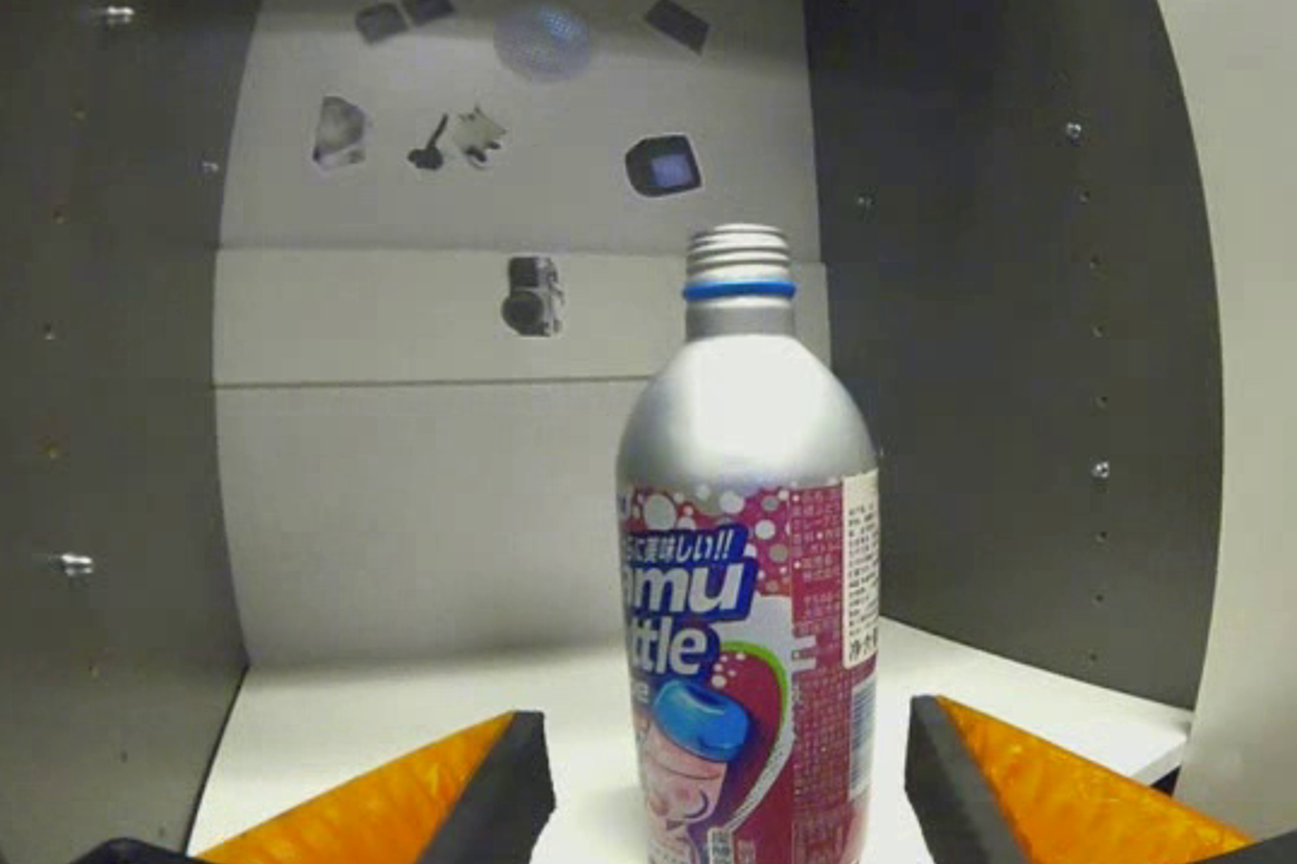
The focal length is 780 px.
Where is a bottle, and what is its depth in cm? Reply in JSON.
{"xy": [749, 586], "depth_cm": 16.4}
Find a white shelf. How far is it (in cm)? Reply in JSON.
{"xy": [436, 711], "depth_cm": 30.2}
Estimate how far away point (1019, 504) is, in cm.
33.7
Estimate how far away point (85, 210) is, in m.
0.149
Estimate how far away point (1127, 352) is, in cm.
28.1
